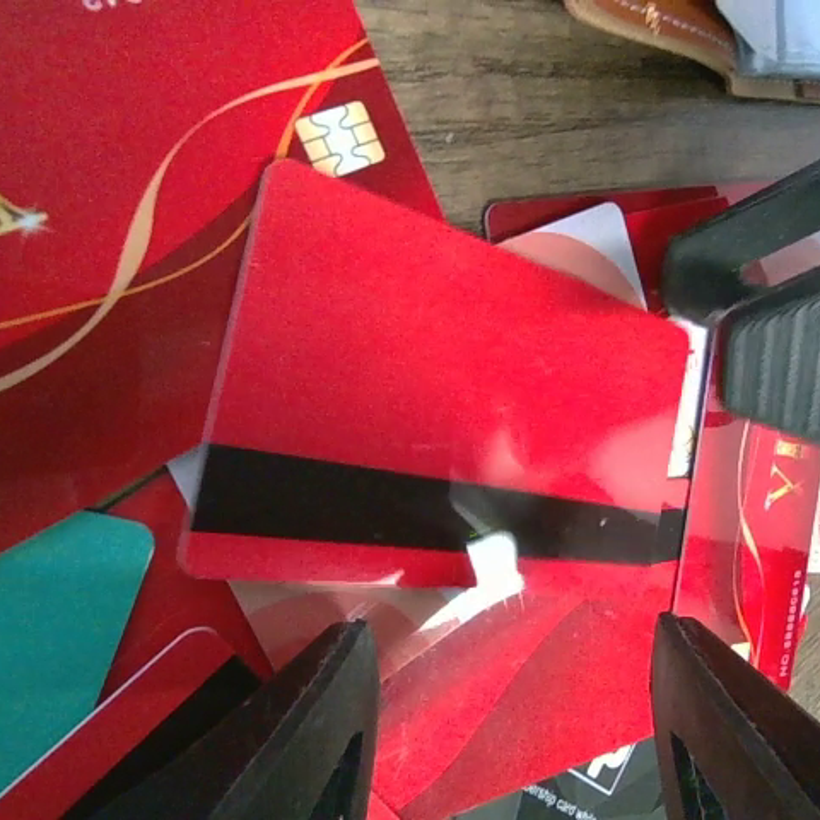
Rotate the picture 90 degrees clockwise: which edge, top or bottom, is the red card seen at 106,197 now closer to?
top

The red card seen at 106,197 sits toward which compass direction, west or east, if this photo was taken with the camera level and looking north?
west

